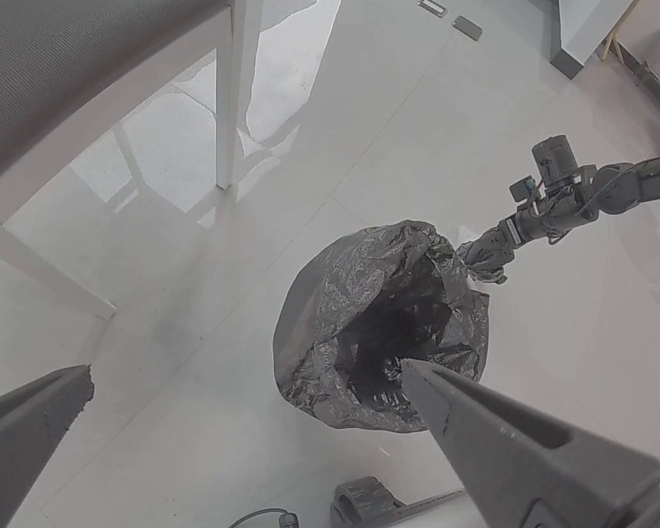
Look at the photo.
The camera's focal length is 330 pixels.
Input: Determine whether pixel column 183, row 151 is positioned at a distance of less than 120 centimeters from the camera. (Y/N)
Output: Y
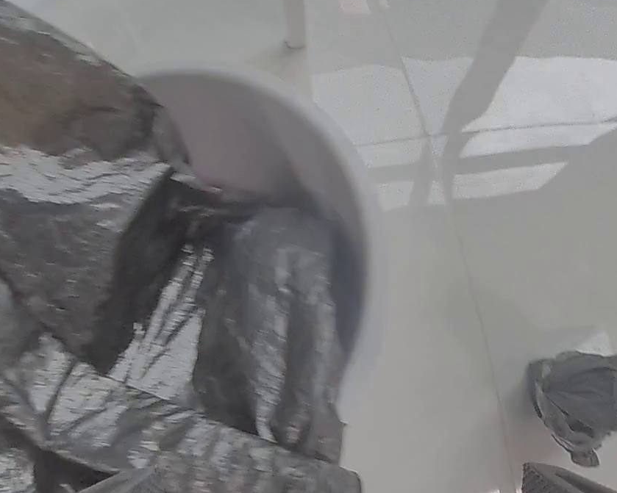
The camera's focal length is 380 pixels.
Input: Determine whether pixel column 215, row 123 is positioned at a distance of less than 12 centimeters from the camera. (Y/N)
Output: N
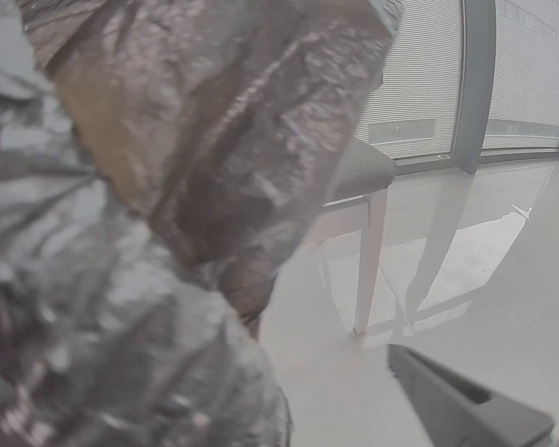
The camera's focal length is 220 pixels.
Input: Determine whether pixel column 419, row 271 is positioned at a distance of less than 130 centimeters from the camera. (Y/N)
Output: Y
